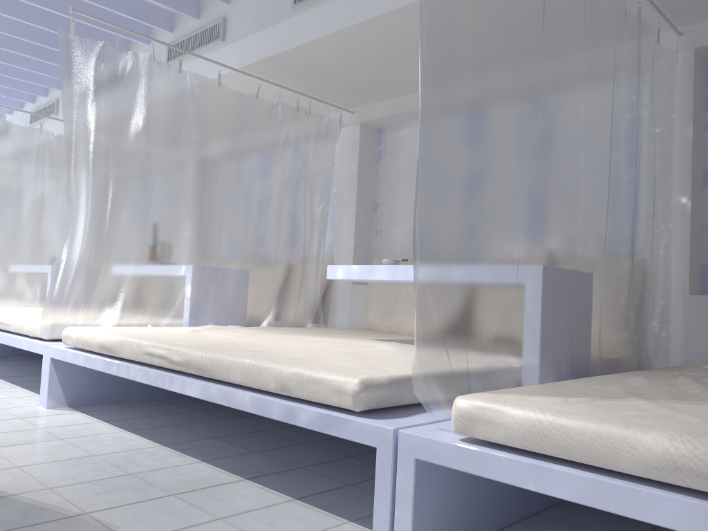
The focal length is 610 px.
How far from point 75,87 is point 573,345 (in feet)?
8.70

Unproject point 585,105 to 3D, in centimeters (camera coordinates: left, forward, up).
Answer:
(-84, 223, 58)

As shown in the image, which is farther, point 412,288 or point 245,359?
point 412,288

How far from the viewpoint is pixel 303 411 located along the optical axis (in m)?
1.67

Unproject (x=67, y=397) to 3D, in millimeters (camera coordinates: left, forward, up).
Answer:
(1398, 2991, -642)

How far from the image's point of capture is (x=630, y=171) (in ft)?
8.35

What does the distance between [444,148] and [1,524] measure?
146 cm

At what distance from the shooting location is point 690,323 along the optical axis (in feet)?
9.39

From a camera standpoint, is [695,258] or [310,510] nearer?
[310,510]

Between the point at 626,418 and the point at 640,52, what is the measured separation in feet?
6.51

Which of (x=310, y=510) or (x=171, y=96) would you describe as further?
(x=171, y=96)

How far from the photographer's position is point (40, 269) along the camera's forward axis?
5.06m

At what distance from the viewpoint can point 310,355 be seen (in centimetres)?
207

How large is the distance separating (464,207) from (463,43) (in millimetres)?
433

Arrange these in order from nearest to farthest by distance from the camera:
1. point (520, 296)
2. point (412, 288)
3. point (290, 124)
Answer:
point (520, 296)
point (412, 288)
point (290, 124)

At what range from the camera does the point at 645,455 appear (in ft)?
3.49

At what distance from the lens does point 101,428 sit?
259 cm

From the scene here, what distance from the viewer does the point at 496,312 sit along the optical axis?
5.76ft

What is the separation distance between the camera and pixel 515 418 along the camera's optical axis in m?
1.25

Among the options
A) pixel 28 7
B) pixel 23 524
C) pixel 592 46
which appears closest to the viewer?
pixel 23 524

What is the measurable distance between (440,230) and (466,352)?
33cm

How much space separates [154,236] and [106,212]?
289mm

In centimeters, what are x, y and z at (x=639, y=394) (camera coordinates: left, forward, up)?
(-68, 146, -31)
